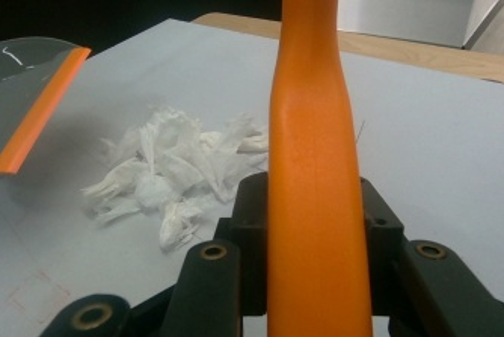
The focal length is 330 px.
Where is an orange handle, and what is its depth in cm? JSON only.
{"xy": [320, 330], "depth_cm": 6.6}
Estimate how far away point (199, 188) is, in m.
0.270
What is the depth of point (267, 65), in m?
0.422
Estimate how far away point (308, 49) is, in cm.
9.3
